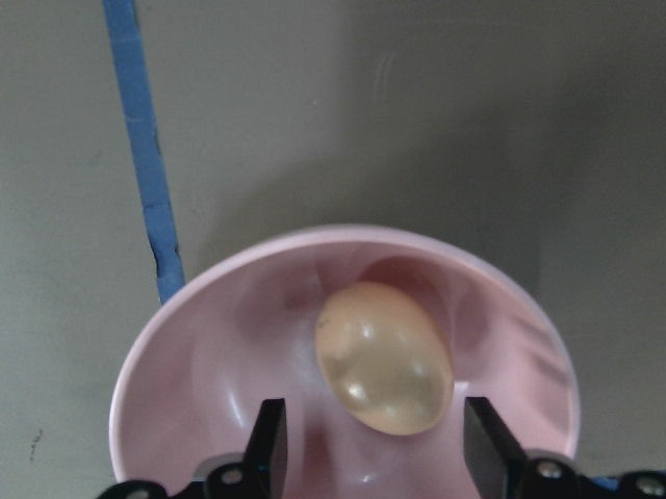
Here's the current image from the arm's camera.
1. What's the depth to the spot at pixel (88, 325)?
7.2 in
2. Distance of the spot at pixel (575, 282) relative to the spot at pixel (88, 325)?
7.4 in
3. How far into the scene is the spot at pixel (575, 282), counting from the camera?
7.4 in
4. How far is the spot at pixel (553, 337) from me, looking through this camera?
5.1 in
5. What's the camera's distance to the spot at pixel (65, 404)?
7.7 in
